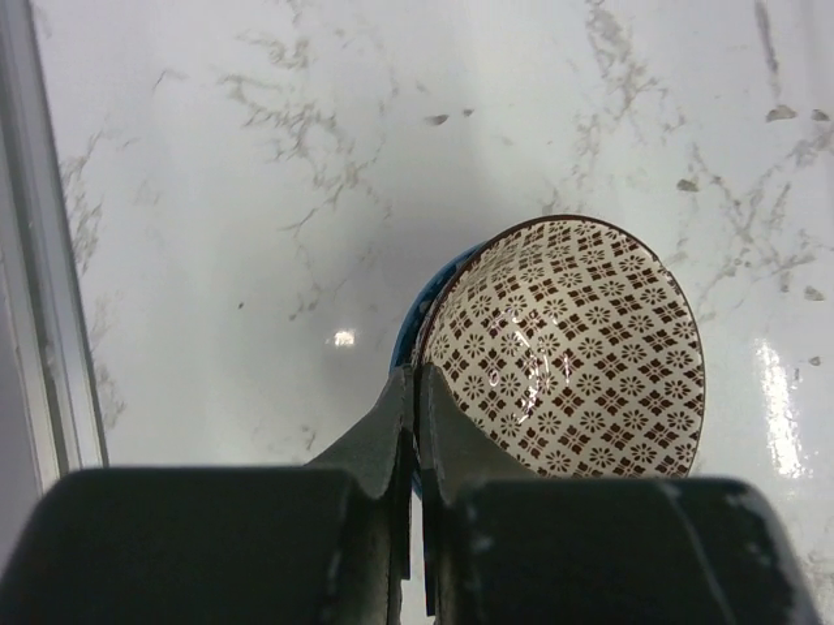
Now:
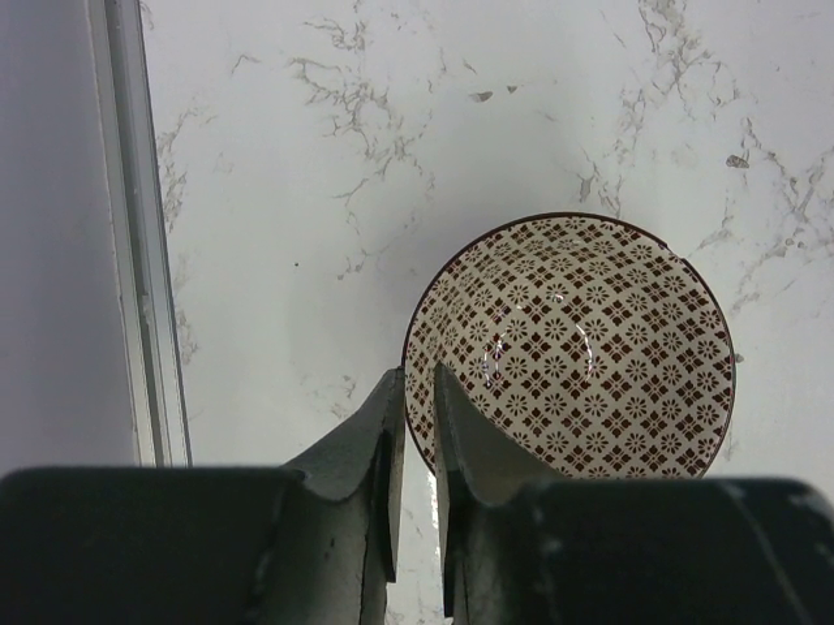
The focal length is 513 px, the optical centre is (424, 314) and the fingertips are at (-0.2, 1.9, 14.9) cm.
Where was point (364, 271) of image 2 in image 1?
[319, 310]
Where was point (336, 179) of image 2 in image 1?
[282, 209]
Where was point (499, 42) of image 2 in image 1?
[452, 63]
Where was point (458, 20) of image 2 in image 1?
[407, 39]
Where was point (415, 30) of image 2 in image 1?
[362, 49]
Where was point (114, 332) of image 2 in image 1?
[10, 390]
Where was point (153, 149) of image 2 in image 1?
[56, 176]
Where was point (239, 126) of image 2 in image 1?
[165, 151]
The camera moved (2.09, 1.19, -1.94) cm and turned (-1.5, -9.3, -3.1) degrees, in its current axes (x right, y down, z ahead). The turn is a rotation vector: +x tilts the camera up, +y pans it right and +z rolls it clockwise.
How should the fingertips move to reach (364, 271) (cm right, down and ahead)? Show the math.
Match in image 1: (319, 310)
Lens distortion: small
With the camera's turn undone = (319, 310) rotated by (1.5, 9.3, 3.1) degrees = (404, 293)
Shift in x = 404 - 364 = 40 px
Pixels from centre = 404 - 424 = -20 px
Depth = (focal length × move right - pixels from centre × move ahead) / shift = (513 × 2.09 - (-20) × (-1.94)) / 40 = (1072.17 - 38.8) / 40 = 1033.37 / 40 = 25.8 cm
Right of the camera = (x - centre x) × depth / focal length = (364 - 424) × 25.8 / 513 = -3.0 cm
Down from the camera = (y - centre y) × depth / focal length = (271 - 314) × 25.8 / 513 = -2.2 cm
Offset = (right, down, depth) - fingertips = (-3.0, -2.2, 25.8) - (-0.2, 1.9, 14.9) = (-2.8, -4.1, 10.9) cm
Would the fingertips close on that exact spot? no
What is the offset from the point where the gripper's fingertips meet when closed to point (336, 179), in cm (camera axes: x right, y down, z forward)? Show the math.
Match in image 1: (282, 209)
Lens distortion: small
With the camera's turn undone = (282, 209) rotated by (1.5, 9.3, 3.1) degrees = (374, 193)
Shift in x = 374 - 336 = 38 px
Pixels from centre = 374 - 424 = -50 px
Depth = (focal length × move right - pixels from centre × move ahead) / shift = (513 × 2.09 - (-50) × (-1.94)) / 38 = (1072.17 - 97) / 38 = 975.17 / 38 = 25.7 cm
Right of the camera = (x - centre x) × depth / focal length = (336 - 424) × 25.7 / 513 = -4.4 cm
Down from the camera = (y - centre y) × depth / focal length = (179 - 314) × 25.7 / 513 = -6.8 cm
Offset = (right, down, depth) - fingertips = (-4.4, -6.8, 25.7) - (-0.2, 1.9, 14.9) = (-4.2, -8.7, 10.8) cm
Would the fingertips close on that exact spot? no
